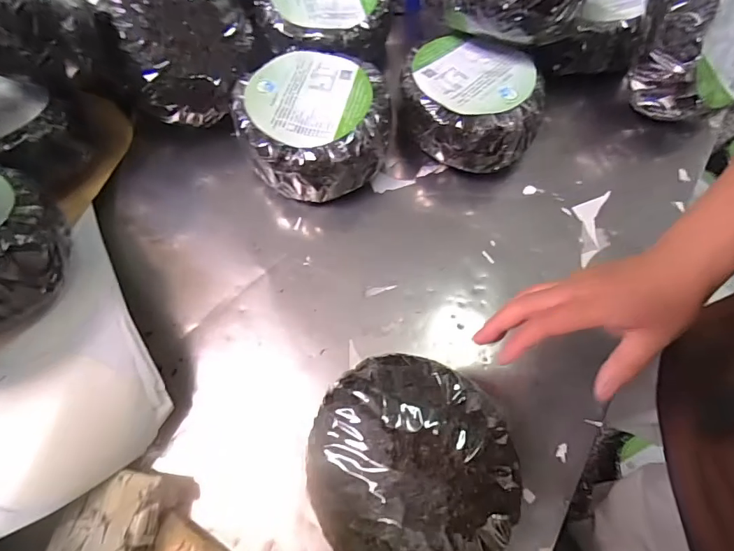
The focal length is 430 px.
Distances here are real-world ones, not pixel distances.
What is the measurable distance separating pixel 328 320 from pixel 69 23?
416 mm

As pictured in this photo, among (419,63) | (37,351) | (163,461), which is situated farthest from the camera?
(419,63)

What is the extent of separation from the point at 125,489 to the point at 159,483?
0.108 feet

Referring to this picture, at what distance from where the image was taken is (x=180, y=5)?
52.7 centimetres

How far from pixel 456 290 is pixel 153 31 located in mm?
477

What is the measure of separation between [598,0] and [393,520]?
2.269 feet

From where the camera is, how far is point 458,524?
0.355 metres

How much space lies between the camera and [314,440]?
0.391m

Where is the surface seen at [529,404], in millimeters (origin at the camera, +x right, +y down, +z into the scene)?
(180, 143, 482)

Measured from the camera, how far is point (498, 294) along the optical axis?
0.540m

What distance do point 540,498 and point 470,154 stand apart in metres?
0.396

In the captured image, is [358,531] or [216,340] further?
[216,340]

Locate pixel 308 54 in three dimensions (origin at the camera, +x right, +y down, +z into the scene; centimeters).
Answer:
(-7.6, -28.6, 56.0)

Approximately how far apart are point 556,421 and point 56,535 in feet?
1.689

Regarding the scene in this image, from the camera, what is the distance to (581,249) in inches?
21.56

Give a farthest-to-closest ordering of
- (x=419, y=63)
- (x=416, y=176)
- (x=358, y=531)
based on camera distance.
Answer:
(x=416, y=176) > (x=419, y=63) > (x=358, y=531)

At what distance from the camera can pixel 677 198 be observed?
23.24 inches

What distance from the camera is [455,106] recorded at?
0.527m

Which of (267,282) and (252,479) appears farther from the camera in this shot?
(267,282)

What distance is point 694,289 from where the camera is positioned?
0.289 metres

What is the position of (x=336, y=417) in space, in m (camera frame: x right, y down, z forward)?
(-0.027, 0.126, 0.386)

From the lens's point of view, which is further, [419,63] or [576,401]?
[419,63]

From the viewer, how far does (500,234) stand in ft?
1.875
